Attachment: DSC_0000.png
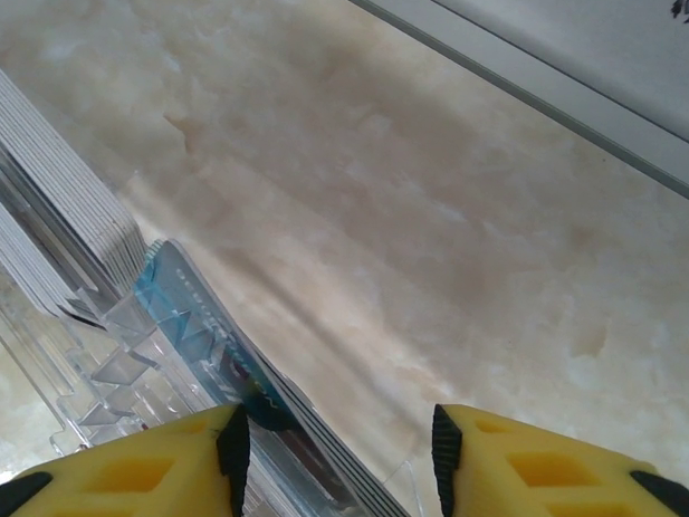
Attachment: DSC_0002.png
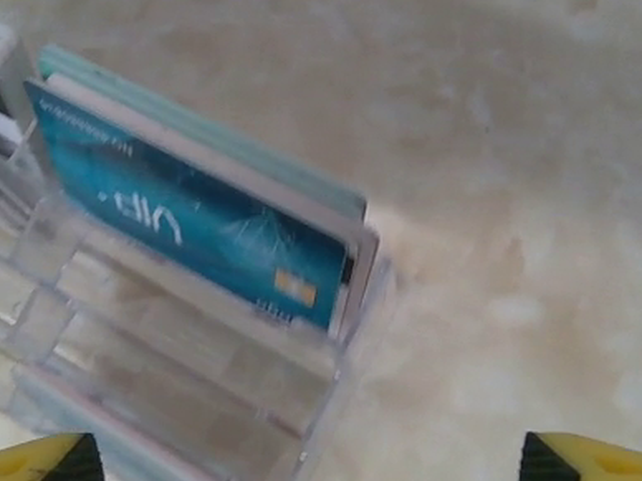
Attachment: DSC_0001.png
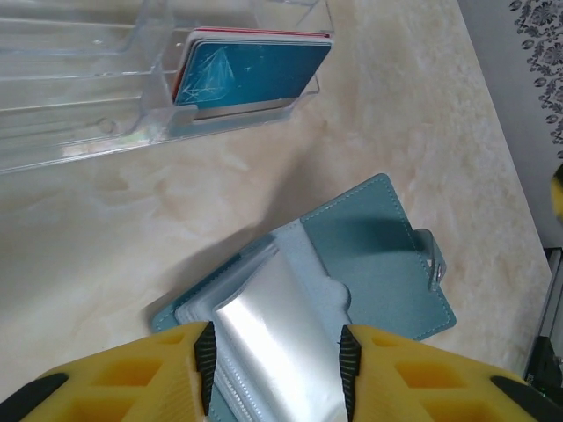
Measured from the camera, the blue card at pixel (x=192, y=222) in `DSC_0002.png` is six inches away.
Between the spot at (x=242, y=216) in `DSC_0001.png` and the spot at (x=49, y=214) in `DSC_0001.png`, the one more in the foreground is the spot at (x=49, y=214) in `DSC_0001.png`.
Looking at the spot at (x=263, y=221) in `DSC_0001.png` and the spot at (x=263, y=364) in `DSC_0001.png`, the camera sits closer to the spot at (x=263, y=364) in `DSC_0001.png`.
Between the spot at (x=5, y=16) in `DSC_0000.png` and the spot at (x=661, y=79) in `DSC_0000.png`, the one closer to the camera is the spot at (x=661, y=79) in `DSC_0000.png`.
